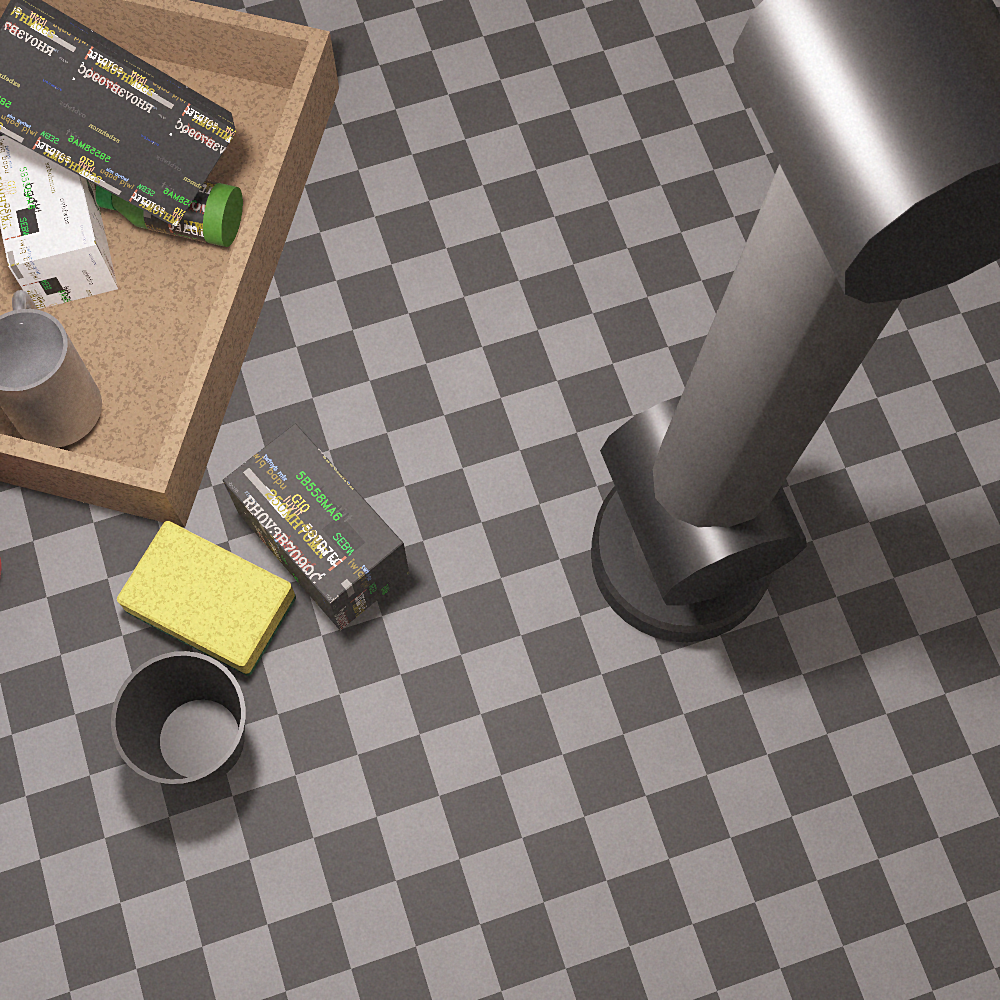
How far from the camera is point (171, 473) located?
106.1 centimetres

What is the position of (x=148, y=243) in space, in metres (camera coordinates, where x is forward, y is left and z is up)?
(1.204, 0.280, 0.205)

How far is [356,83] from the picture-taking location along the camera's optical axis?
4.132 ft

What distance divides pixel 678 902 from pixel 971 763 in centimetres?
23.1

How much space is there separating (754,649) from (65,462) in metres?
0.510

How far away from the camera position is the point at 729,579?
0.995 meters

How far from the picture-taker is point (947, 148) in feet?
1.803

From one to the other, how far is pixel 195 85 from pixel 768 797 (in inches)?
28.93

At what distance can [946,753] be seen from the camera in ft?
3.507

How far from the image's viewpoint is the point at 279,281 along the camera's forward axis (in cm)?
119.6

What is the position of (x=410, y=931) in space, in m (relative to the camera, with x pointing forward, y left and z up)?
(1.027, 0.061, -0.294)

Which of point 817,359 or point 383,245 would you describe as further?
point 383,245

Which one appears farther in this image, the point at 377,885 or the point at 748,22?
the point at 377,885

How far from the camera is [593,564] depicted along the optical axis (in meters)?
1.099

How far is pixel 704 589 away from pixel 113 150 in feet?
1.730

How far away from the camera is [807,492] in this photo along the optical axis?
3.727 feet

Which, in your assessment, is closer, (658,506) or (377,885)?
(658,506)

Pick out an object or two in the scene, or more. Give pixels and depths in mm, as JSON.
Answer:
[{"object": "box", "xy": [51, 228], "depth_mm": 1128}, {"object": "cup", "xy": [180, 719], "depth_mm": 1073}]
